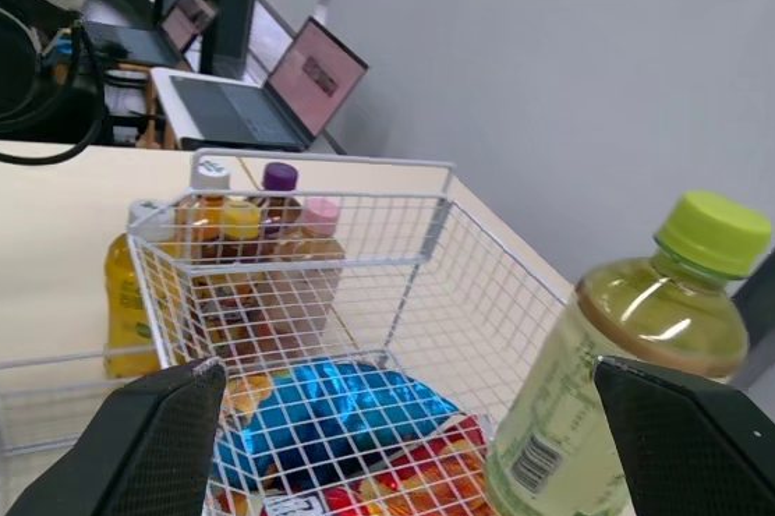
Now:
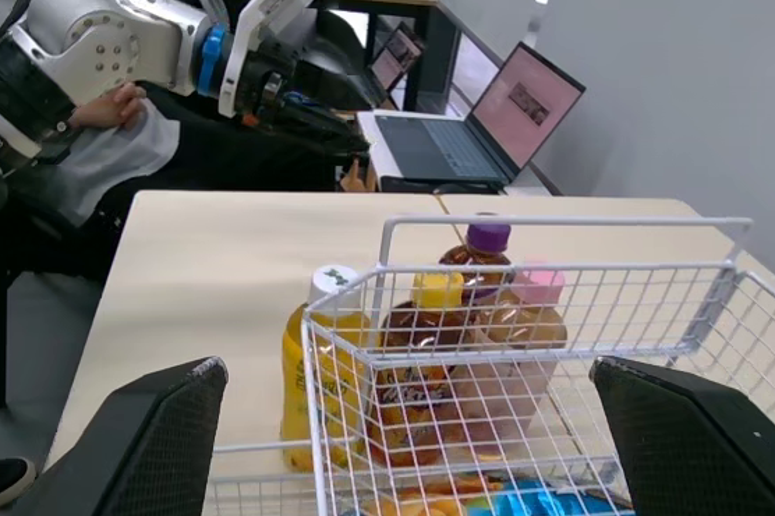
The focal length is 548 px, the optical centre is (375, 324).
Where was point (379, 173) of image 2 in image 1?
[179, 134]
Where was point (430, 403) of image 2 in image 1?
[240, 311]
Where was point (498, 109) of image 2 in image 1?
[293, 79]
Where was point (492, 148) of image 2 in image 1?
[289, 115]
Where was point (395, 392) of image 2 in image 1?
[210, 305]
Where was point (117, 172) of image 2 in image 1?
out of view
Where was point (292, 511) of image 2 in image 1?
hidden
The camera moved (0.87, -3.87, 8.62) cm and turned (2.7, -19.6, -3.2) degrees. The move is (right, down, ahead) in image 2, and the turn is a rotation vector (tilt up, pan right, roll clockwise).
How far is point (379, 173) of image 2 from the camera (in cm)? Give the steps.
Match in image 1: (179, 134)
Lens distortion: small
With the camera's turn undone = (179, 134) rotated by (-2.7, 19.6, 3.2) degrees = (385, 167)
Shift in x = 385 − 379 = 6 px, too small to triangulate
Depth ≈ 103.8 cm
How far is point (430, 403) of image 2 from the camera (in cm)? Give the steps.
Match in image 1: (240, 311)
Lens distortion: small
With the camera's turn undone = (240, 311) rotated by (-2.7, 19.6, 3.2) degrees = (430, 335)
Shift in y = 335 − 403 = -68 px
Pixels from centre = 335 − 324 = 11 px
Depth = (focal length × move down − pixels from centre × move ahead) ÷ shift = (548 × (-3.87) − 11 × 8.62) ÷ (-68) = (-2120.76 − 94.82) ÷ (-68) = -2215.58 ÷ (-68) = 32.6 cm
